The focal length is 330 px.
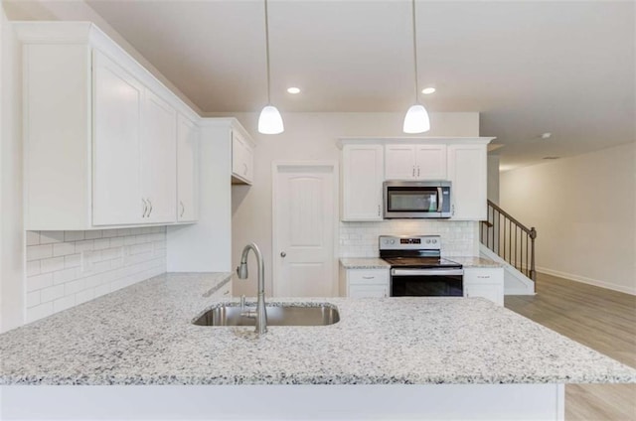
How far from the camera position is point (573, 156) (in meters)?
6.79

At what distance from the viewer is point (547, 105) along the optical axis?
3.82 metres

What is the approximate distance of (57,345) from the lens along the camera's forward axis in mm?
1255

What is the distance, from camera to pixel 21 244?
1.48 metres

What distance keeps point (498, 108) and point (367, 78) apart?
1.93m

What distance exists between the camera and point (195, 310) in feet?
5.67

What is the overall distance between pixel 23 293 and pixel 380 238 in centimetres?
321

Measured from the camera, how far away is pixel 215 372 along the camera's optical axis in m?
1.05

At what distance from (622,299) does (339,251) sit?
485cm

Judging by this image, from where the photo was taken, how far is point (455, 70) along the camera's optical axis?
2910 millimetres

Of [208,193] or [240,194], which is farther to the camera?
[240,194]

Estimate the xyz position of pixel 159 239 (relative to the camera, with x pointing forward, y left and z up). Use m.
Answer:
(2.78, 1.35, -0.25)

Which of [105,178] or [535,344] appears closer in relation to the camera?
[535,344]

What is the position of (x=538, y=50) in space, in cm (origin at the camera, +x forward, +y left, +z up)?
(257, -173, 126)

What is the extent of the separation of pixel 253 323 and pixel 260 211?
233cm

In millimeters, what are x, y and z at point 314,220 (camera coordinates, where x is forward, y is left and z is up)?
(4074, 43, -130)

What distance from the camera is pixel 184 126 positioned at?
2.54 metres

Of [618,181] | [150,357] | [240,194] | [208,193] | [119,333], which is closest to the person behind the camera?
[150,357]

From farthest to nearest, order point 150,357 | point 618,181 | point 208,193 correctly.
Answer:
point 618,181 > point 208,193 > point 150,357

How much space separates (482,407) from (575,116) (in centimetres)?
453

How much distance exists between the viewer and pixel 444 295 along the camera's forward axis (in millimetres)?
3281

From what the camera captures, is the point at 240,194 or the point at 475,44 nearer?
the point at 475,44

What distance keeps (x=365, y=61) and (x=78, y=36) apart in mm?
2013
